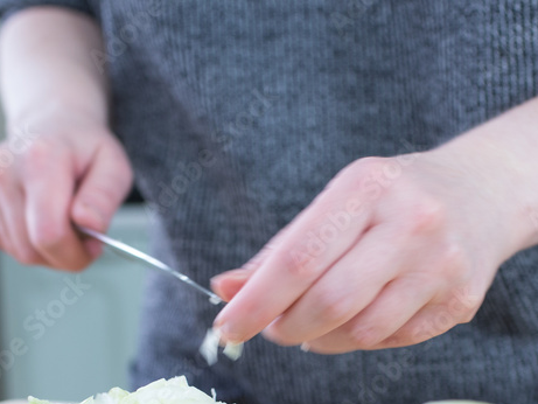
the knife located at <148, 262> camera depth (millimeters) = 776
